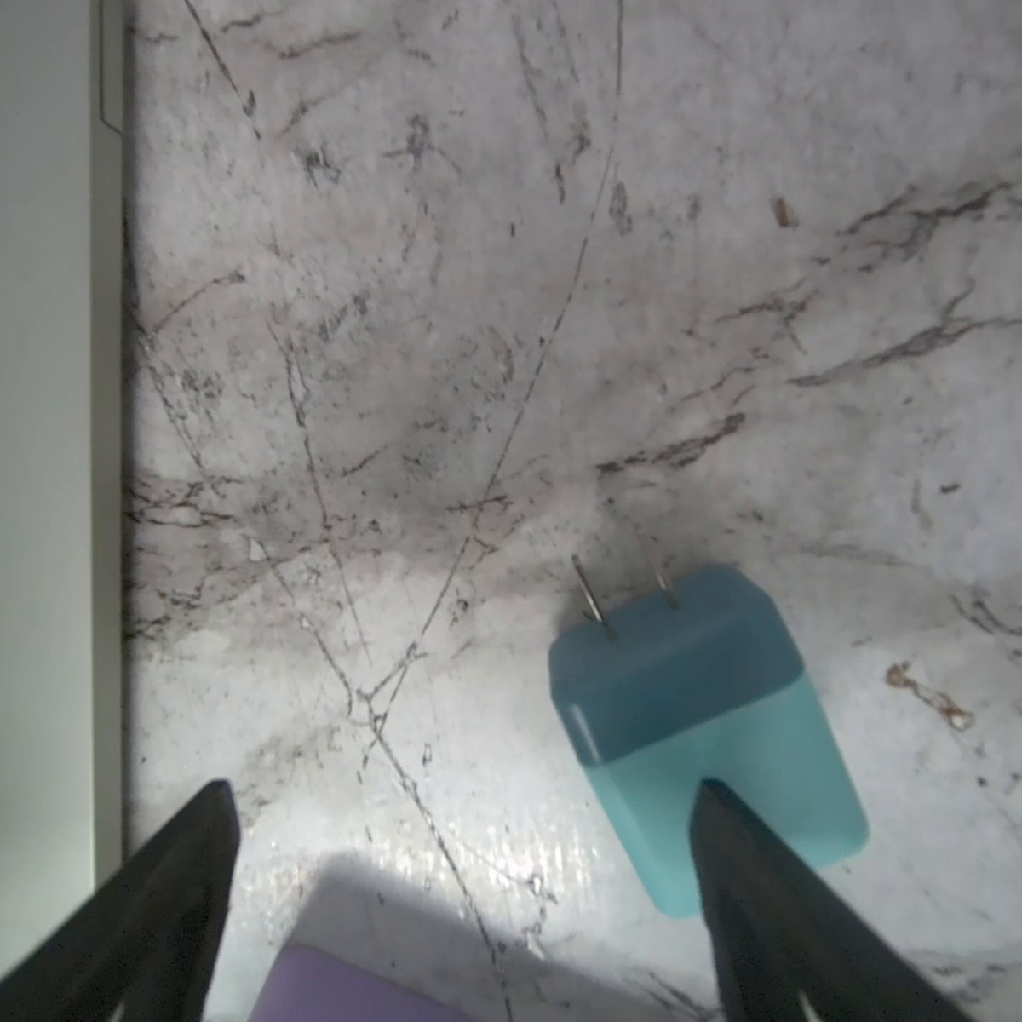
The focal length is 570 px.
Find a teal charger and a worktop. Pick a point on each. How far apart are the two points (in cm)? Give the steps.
Teal charger: at (703, 716), depth: about 9.2 cm
Worktop: at (818, 309), depth: about 11.1 cm
Difference across the image: about 7.3 cm
Depth difference = 11.1 - 9.2 = 1.9 cm
Straight-line distance = sqrt(difference across the image^2 + depth difference^2) = sqrt(7.3^2 + 1.9^2) = 7.5 cm
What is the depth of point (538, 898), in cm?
13.1
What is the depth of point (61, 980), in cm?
5.9
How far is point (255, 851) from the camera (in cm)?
13.7
